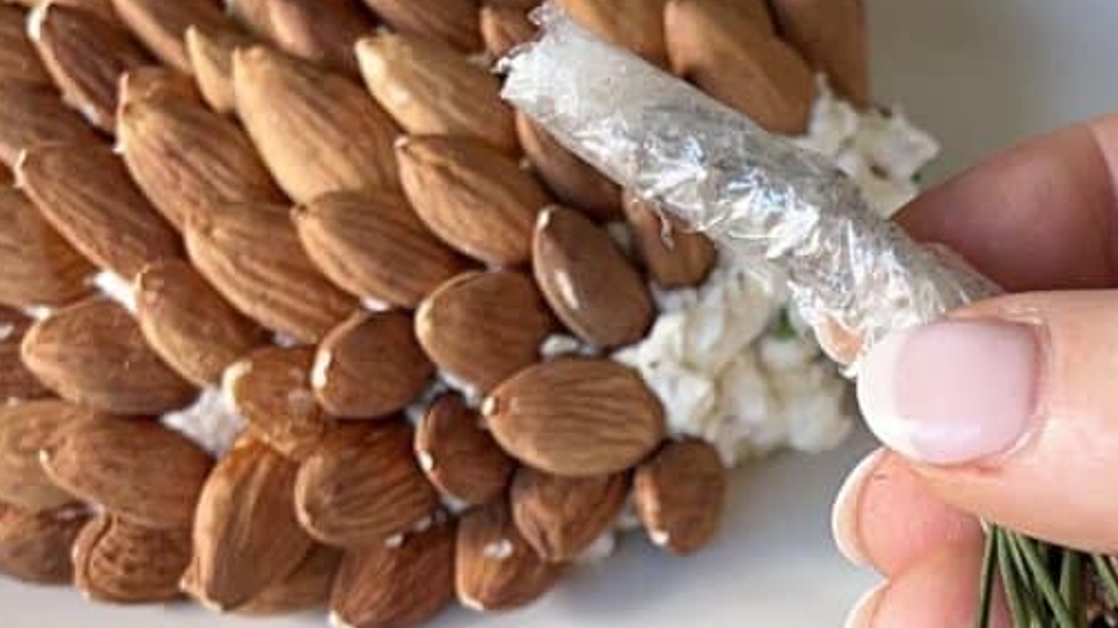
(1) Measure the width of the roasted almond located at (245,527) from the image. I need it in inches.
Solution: 0.5 in
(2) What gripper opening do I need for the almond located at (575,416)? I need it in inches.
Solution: 0.5 in
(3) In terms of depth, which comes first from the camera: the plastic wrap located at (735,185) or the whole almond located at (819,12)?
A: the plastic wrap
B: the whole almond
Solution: A
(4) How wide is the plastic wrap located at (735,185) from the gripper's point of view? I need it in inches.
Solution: 0.4 in
